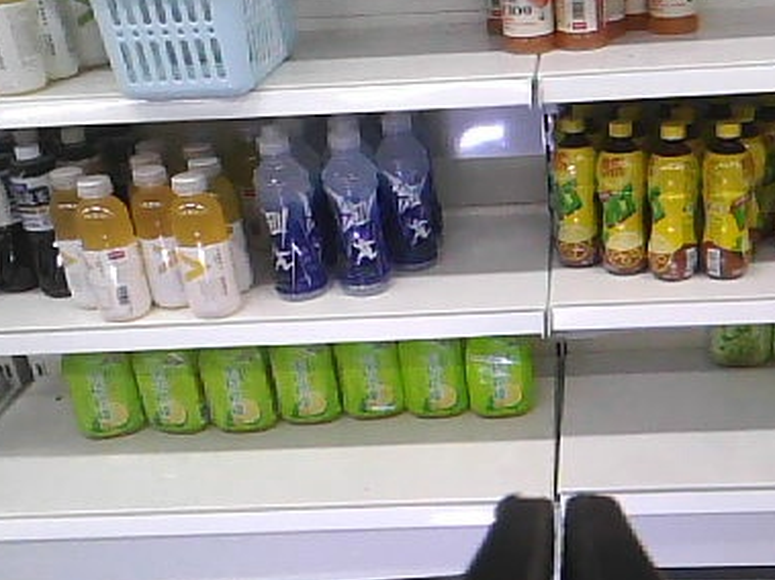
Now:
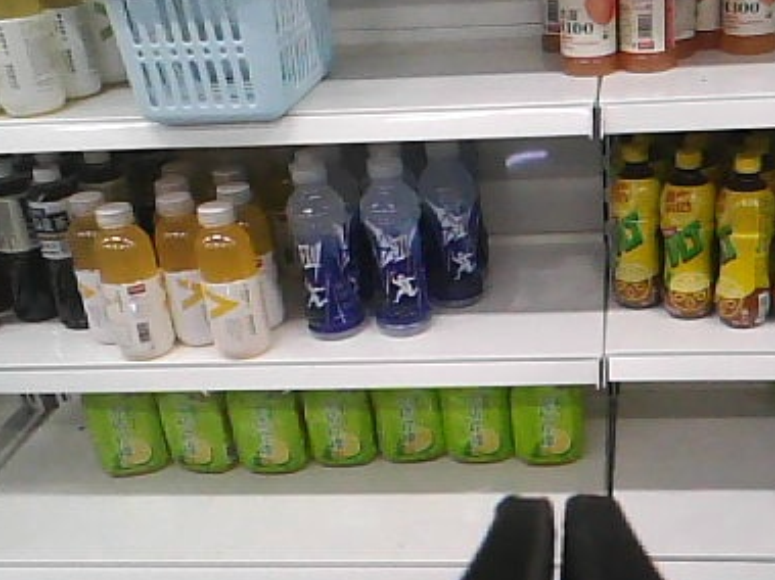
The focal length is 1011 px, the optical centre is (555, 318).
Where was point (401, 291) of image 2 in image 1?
[362, 253]
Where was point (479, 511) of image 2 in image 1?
[438, 459]
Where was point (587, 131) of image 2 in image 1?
[528, 101]
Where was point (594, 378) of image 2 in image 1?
[539, 328]
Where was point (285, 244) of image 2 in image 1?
[251, 216]
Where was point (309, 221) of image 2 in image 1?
[275, 190]
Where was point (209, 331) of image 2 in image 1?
[184, 294]
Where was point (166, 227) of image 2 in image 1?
[142, 198]
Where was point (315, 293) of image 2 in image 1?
[282, 257]
